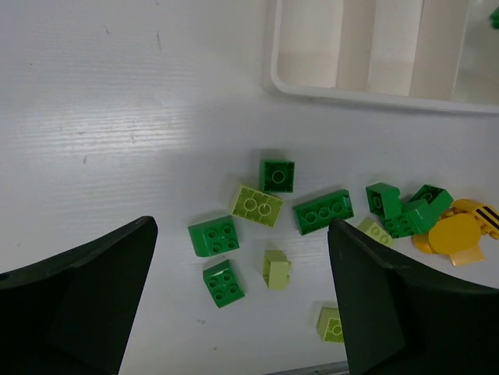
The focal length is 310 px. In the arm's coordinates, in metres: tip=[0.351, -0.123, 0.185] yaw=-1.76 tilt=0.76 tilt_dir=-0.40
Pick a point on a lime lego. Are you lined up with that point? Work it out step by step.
Lime lego: pixel (256, 206)
Where the gripper would land if lowered vertically: (213, 182)
Offset right in the picture ≈ 0.042 m
Offset up in the picture ≈ -0.023 m
Picture right, in the arm's axes = (cos(yaw), sin(yaw)) = (cos(-1.76), sin(-1.76)) = (-0.188, -0.982)
Picture up, in the arm's axes = (-sin(yaw), cos(yaw)) = (0.982, -0.188)
Move = offset right × picture right + offset up × picture up = 0.042 × (-0.188, -0.982) + (-0.023) × (0.982, -0.188) = (-0.030, -0.037) m
Target = tip + move = (0.351, -0.123) + (-0.030, -0.037) = (0.321, -0.160) m
Distance to move = √((-0.030)² + (-0.037)²) = 0.048 m
Lined up (within 0.02 m)? 0.048 ≥ 0.02, so no
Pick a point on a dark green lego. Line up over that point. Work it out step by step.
Dark green lego: pixel (276, 174)
Where the gripper would land if lowered vertically: (213, 182)
Offset right in the picture ≈ 0.062 m
Offset up in the picture ≈ 0.009 m
Picture right, in the arm's axes = (cos(yaw), sin(yaw)) = (cos(-1.76), sin(-1.76)) = (-0.188, -0.982)
Picture up, in the arm's axes = (-sin(yaw), cos(yaw)) = (0.982, -0.188)
Move = offset right × picture right + offset up × picture up = 0.062 × (-0.188, -0.982) + 0.009 × (0.982, -0.188) = (-0.003, -0.063) m
Target = tip + move = (0.351, -0.123) + (-0.003, -0.063) = (0.348, -0.186) m
Distance to move = √((-0.003)² + (-0.063)²) = 0.063 m
Lined up before the move (within 0.02 m)? 0.063 ≥ 0.02, so no
